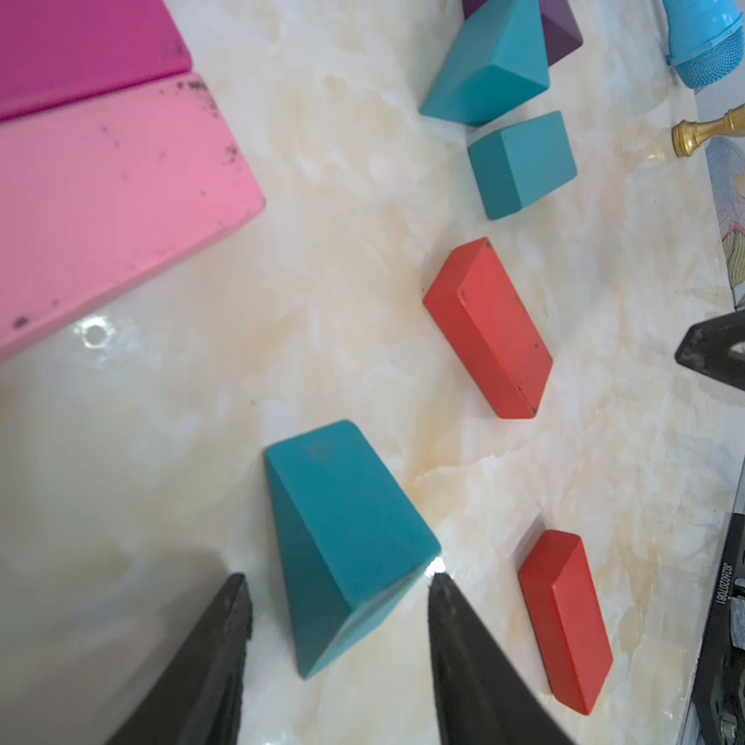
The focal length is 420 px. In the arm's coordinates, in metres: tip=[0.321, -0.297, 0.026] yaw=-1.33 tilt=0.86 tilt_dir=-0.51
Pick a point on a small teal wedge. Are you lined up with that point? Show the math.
Small teal wedge: at (344, 529)
Spot straight below the gripper: (341, 599)
Gap right in the picture ~ 0.000 m
Gap up in the picture ~ 0.016 m
Picture right, in the arm's axes = (cos(yaw), sin(yaw)) = (cos(-1.33), sin(-1.33)) = (0.238, -0.971)
Picture up, in the arm's axes = (-sin(yaw), cos(yaw)) = (0.971, 0.238)
Move = gap right * picture right + gap up * picture up = 0.000 * (0.238, -0.971) + 0.016 * (0.971, 0.238) = (0.016, 0.004) m
Target = tip + move = (0.321, -0.297) + (0.016, 0.004) = (0.337, -0.293) m
Length of the move = sqrt(0.016**2 + 0.004**2) = 0.016 m
Lined up (within 0.02 m)? 0.016 < 0.02, so yes
